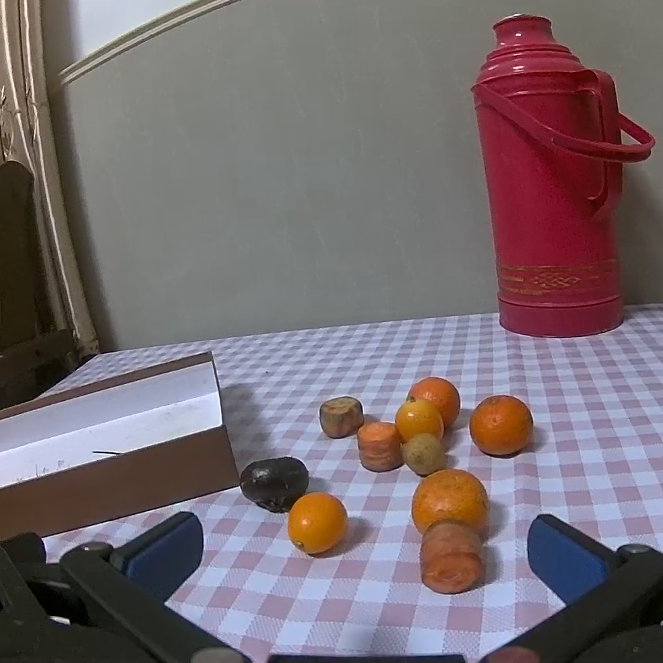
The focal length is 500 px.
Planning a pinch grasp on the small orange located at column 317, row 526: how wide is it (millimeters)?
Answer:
31 millimeters
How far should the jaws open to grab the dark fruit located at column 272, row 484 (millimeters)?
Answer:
41 millimeters
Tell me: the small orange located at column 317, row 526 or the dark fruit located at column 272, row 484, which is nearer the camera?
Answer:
The small orange
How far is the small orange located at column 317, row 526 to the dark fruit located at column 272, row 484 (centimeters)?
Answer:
5.3 centimeters
